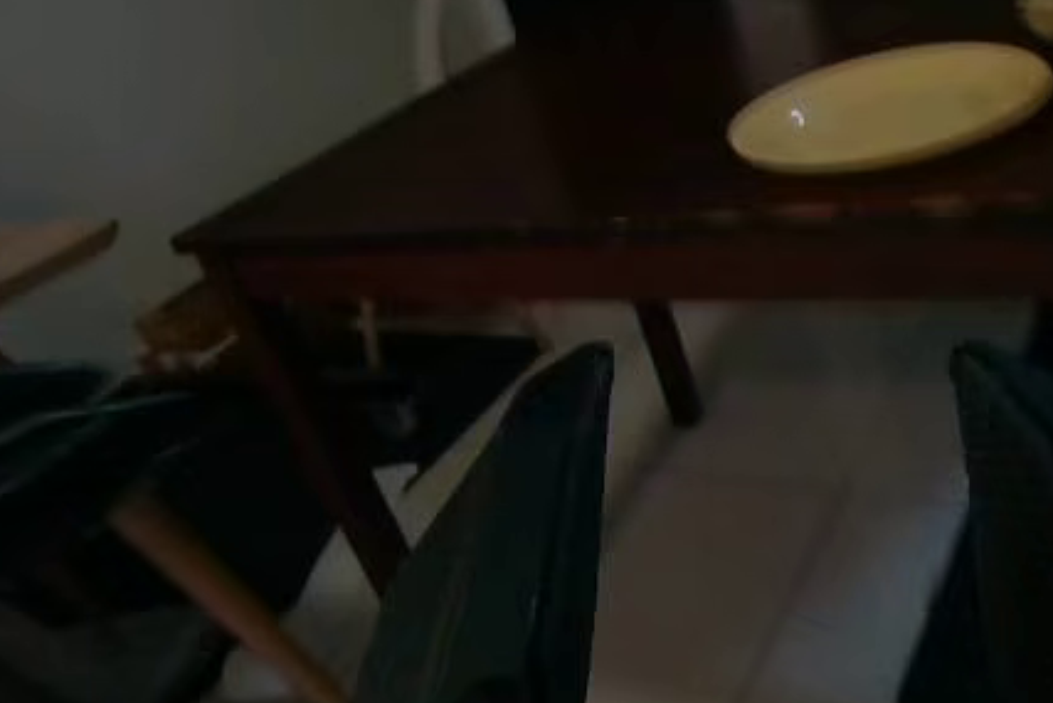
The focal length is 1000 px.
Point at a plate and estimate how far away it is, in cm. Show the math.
Location: (889, 104)
Opposite edges: (736, 150), (1048, 67)
Span in pixels = sqrt((1048 - 736)**2 + (150 - 67)**2) = 323 px
True span ~ 19.6 cm
Distance = focal length * true span / span in pixels = 1000 * 19.6 / 323 = 60.7 cm
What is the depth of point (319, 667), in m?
1.077
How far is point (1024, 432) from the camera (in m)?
0.084
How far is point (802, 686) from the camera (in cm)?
102.6
